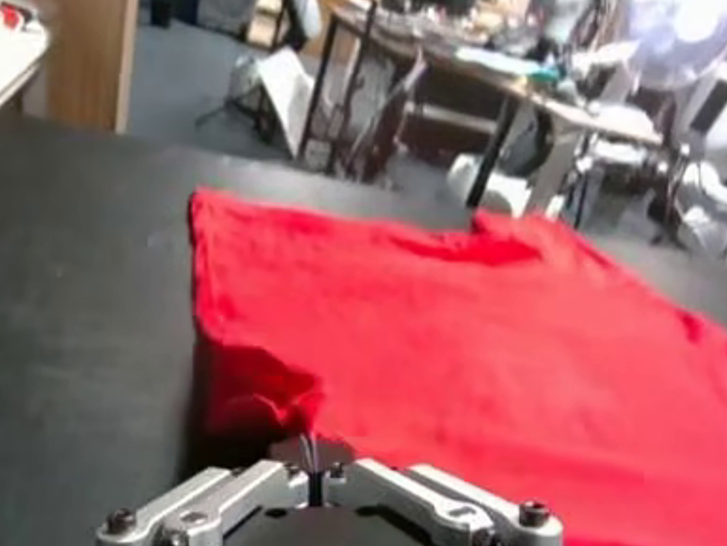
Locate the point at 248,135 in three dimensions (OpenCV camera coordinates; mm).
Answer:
(-628, -738, 3349)

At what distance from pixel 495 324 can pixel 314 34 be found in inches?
140.64

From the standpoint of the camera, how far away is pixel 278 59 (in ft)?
10.641

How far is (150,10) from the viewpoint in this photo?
5.385 metres

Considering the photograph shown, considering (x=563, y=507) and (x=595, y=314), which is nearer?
(x=563, y=507)

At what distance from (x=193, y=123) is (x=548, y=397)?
10.329ft

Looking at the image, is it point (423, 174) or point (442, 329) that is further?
point (423, 174)

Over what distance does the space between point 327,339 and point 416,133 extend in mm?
3823

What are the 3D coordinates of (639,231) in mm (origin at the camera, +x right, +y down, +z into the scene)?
(1508, -222, 3690)

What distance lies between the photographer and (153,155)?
0.626m

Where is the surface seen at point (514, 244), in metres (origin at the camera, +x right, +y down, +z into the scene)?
(0.150, -0.028, 0.661)

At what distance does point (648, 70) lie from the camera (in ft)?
5.724

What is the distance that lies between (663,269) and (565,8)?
7.801 ft

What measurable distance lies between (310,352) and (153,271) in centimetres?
13.4

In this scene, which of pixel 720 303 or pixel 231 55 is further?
pixel 231 55

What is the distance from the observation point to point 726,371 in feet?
1.836

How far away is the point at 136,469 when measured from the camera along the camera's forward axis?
0.904 feet

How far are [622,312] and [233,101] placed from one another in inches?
130.95

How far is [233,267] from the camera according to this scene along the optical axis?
0.460 metres

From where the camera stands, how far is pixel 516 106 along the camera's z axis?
2549 millimetres

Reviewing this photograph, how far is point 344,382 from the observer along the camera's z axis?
1.239 feet

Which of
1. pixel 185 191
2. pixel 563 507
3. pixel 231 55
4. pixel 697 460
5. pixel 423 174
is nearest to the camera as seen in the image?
pixel 563 507

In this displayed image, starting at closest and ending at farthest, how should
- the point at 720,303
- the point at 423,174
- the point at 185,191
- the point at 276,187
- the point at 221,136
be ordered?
the point at 185,191 → the point at 276,187 → the point at 720,303 → the point at 221,136 → the point at 423,174
